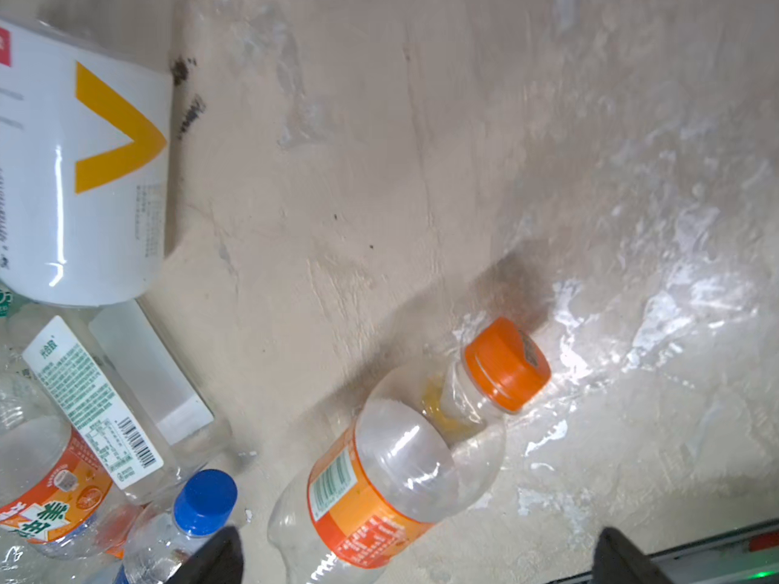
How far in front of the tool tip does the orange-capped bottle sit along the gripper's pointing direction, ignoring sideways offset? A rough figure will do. 5 cm
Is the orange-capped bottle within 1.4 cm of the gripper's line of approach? no
